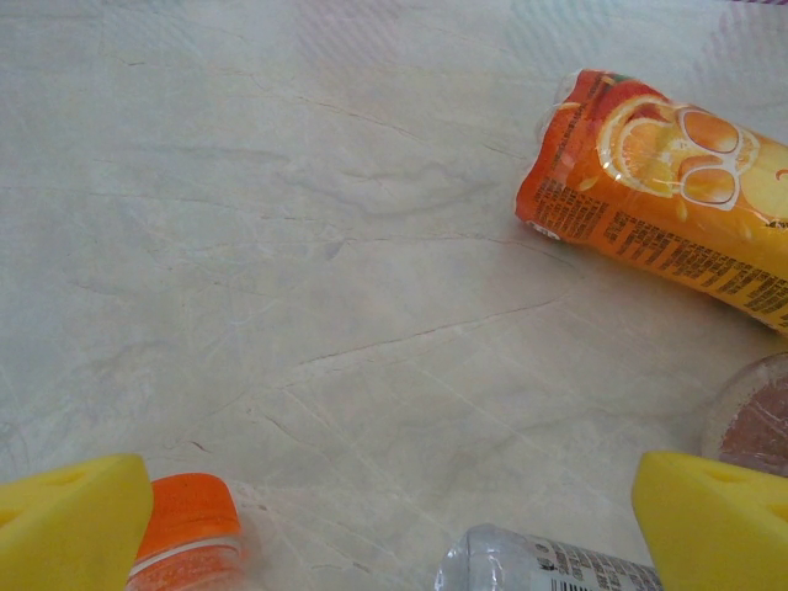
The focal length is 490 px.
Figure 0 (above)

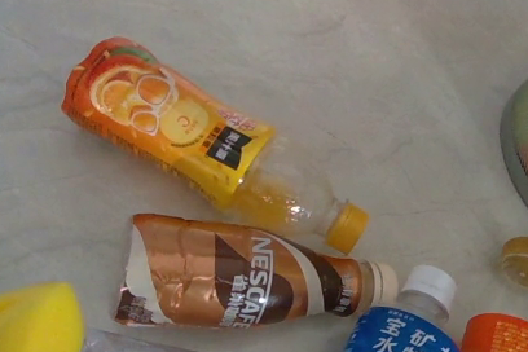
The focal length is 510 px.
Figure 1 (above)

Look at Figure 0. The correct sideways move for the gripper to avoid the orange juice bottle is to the left.
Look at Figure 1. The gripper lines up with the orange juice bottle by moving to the left.
